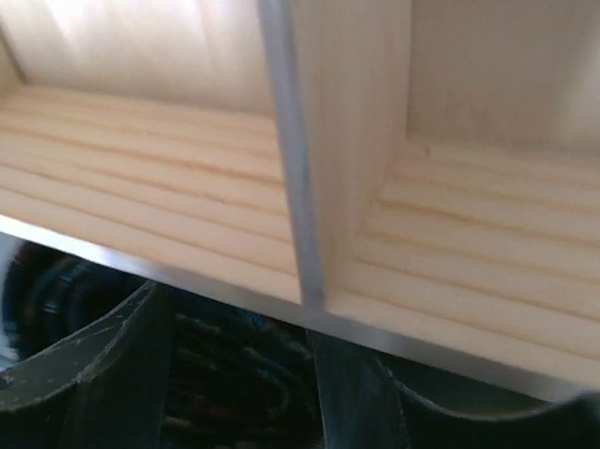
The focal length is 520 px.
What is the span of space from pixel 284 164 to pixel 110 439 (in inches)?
1.99

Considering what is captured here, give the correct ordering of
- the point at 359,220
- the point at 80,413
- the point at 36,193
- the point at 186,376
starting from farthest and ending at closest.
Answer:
the point at 186,376, the point at 36,193, the point at 359,220, the point at 80,413

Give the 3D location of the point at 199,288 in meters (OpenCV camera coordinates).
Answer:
(-0.017, 0.011, 0.089)

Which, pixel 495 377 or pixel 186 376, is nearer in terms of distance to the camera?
pixel 495 377

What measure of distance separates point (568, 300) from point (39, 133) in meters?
0.116

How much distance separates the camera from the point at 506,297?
0.077m

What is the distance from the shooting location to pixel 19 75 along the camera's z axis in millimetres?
139

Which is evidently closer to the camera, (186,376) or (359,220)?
(359,220)

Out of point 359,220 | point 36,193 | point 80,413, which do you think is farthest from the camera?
point 36,193

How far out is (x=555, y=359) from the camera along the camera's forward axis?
70 mm

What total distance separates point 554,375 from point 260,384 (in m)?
0.109

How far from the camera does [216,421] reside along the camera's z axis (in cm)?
16.3

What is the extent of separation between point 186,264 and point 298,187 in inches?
1.32

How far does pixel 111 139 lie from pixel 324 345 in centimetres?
6.9

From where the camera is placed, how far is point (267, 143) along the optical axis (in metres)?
0.109

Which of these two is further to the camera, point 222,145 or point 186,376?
point 186,376

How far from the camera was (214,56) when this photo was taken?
0.363 ft

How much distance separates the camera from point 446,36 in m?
0.090

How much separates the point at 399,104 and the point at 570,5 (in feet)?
0.095

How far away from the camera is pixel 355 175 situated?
7.8cm

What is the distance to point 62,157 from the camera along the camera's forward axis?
113mm

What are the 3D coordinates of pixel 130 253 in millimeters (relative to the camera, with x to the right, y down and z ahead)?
(-30, 5, 91)

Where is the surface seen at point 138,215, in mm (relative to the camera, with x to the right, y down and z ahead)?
(-31, -2, 97)
